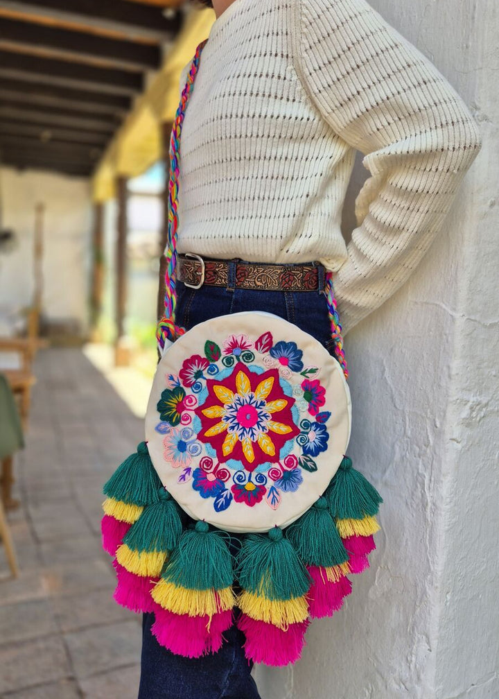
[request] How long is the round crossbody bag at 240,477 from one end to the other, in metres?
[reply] About 0.80m.
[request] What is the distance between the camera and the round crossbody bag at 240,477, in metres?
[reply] About 1.21m.
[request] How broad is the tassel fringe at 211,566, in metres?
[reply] About 0.32m.
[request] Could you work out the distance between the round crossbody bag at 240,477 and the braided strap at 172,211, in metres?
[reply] About 0.41m.
